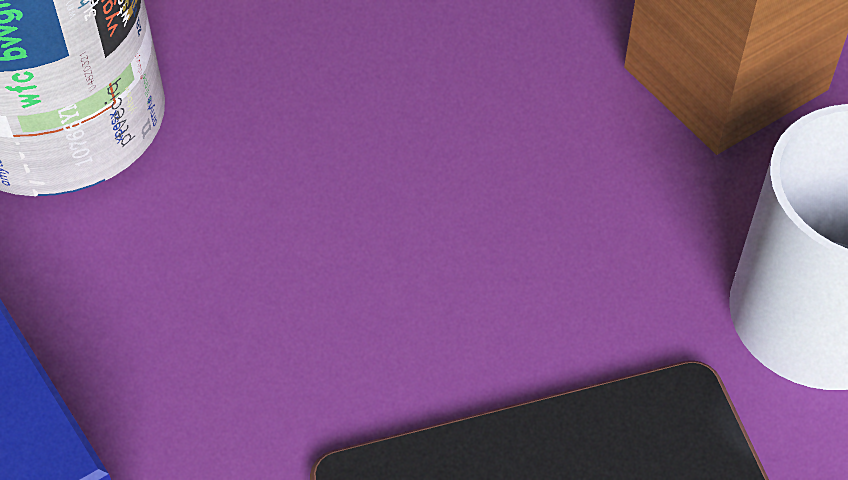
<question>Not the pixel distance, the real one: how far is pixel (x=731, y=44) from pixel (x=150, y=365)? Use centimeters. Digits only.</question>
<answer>24.0</answer>
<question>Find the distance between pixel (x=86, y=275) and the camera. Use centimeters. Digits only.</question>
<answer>52.9</answer>
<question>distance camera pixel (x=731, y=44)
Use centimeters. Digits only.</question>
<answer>51.7</answer>
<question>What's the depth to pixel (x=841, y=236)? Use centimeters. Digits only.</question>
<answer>52.9</answer>
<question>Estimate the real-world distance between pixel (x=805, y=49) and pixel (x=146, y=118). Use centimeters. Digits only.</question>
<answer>25.5</answer>
